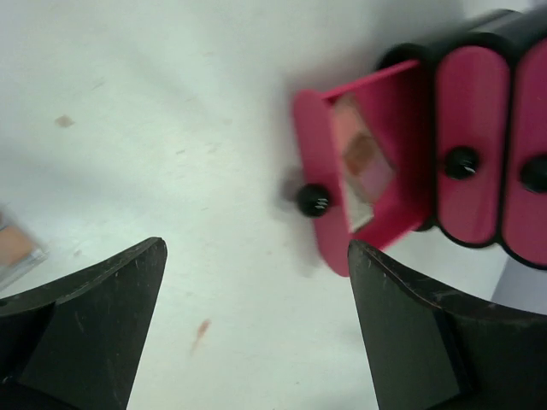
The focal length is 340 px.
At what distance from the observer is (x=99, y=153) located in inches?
7.88

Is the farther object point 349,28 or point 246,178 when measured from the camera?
point 349,28

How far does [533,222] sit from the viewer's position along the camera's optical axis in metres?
0.27

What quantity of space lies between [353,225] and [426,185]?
0.10 m

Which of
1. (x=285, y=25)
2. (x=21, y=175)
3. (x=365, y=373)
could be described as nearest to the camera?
(x=21, y=175)

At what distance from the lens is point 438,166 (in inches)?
12.50

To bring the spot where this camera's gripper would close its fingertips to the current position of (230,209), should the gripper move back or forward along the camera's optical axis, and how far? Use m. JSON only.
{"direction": "forward", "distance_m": 0.117}

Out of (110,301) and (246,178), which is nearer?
(110,301)

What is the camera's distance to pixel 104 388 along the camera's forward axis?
0.10 m

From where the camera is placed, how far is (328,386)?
0.42 meters

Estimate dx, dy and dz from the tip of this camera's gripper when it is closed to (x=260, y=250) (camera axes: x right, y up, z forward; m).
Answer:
(-0.001, -0.020, 0.146)

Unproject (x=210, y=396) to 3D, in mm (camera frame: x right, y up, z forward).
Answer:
(-51, -171, 303)

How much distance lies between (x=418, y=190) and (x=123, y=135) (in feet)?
1.01

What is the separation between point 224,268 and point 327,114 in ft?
0.48

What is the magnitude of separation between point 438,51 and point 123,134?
0.26 m

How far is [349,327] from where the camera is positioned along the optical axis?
413mm

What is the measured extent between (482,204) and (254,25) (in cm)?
24.7

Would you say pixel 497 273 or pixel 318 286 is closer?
pixel 318 286

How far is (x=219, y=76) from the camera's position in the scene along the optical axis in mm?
233

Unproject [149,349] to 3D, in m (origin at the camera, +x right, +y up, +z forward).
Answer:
(-0.089, -0.108, 0.254)

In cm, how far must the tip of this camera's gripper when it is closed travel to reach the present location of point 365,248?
4.8

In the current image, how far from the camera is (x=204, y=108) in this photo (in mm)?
233

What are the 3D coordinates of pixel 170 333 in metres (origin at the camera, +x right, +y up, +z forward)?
(-0.075, -0.098, 0.260)

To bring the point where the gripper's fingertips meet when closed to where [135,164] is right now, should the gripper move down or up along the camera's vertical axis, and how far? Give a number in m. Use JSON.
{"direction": "up", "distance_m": 0.045}

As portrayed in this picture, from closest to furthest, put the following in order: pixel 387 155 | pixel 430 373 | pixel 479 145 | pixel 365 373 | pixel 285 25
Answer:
pixel 430 373, pixel 285 25, pixel 479 145, pixel 387 155, pixel 365 373

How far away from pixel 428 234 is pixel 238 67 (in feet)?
1.23

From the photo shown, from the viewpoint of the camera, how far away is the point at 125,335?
110 millimetres
